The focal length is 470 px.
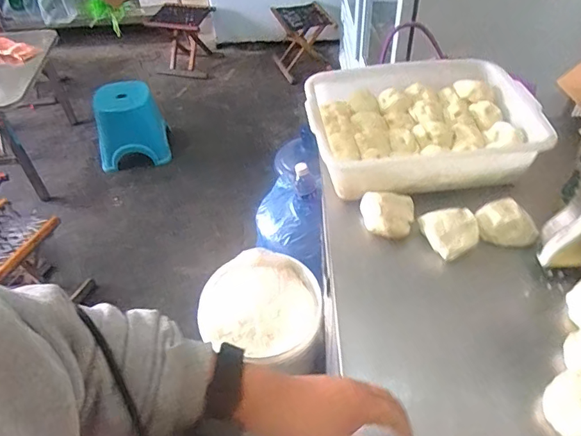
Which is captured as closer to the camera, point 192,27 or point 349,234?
point 349,234

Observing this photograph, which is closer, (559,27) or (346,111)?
(346,111)

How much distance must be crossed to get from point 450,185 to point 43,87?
2233 mm

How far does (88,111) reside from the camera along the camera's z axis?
2.31m

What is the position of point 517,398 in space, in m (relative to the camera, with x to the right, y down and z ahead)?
(0.323, 0.257, 0.673)

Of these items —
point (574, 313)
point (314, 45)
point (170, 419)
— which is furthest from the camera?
point (314, 45)

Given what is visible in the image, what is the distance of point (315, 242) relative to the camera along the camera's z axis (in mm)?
1257

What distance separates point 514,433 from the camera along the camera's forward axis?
0.66 meters

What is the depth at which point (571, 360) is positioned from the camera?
0.52 metres

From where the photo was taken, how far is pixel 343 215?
2.514 feet

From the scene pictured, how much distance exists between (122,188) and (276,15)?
1234 mm

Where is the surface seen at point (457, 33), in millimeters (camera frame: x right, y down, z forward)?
(473, -525, 1342)

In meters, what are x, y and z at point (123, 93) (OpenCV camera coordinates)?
(-0.686, -0.508, 1.935)

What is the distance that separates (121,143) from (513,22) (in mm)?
1542

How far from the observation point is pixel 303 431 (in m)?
0.39

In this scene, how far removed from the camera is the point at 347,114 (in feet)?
2.72

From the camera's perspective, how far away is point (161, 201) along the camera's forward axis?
1.98 meters

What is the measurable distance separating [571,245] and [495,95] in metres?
0.37

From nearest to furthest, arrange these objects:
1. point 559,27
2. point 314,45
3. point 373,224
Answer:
point 373,224
point 559,27
point 314,45

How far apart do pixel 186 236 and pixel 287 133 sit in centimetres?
81.2

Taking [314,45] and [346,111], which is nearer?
[346,111]

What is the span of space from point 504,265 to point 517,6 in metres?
0.93

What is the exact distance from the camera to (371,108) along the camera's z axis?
0.84 meters
